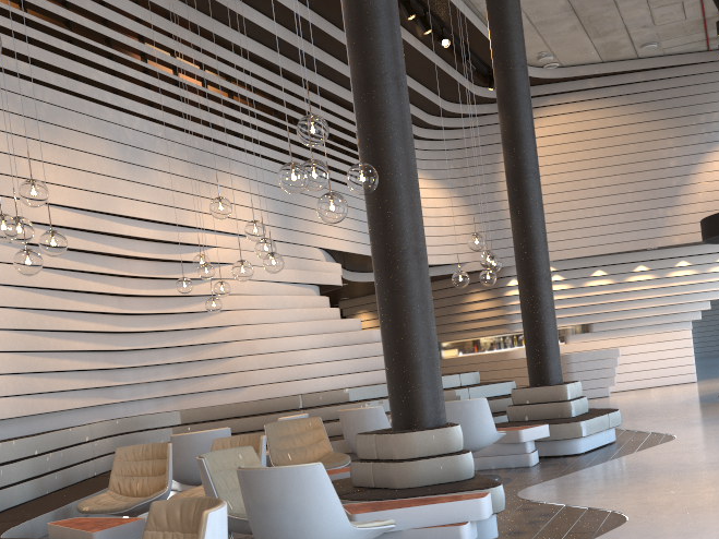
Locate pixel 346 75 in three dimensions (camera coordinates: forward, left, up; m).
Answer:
(14.61, 0.18, 2.81)

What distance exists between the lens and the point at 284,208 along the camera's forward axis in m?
12.9

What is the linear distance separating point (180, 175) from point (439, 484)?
5.72 m

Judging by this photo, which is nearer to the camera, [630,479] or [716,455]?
[630,479]

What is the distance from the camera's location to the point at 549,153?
60.6 feet

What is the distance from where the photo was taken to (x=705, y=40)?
687 inches

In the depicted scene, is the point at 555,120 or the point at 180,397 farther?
the point at 555,120

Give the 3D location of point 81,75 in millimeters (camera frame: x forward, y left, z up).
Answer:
(9358, 2578, 1773)

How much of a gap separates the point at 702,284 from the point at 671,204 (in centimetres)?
214

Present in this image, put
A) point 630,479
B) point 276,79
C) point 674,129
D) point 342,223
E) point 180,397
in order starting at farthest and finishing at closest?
point 674,129 → point 342,223 → point 276,79 → point 180,397 → point 630,479

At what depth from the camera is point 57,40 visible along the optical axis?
9.09 m

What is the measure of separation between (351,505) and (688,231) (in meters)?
14.0

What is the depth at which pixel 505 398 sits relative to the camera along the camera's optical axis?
1186 centimetres

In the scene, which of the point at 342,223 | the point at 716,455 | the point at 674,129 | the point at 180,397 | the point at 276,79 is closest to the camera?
the point at 716,455

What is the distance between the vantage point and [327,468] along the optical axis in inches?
314

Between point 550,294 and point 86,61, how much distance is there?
207 inches

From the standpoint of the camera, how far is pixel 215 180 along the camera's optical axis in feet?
37.1

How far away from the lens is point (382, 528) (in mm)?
4522

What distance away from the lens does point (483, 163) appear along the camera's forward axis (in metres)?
18.7

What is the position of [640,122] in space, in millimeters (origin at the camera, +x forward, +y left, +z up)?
(18294, -5277, 2725)

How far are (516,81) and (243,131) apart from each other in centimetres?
347

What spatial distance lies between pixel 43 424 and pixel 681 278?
45.7 ft

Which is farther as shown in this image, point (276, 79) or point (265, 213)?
point (276, 79)
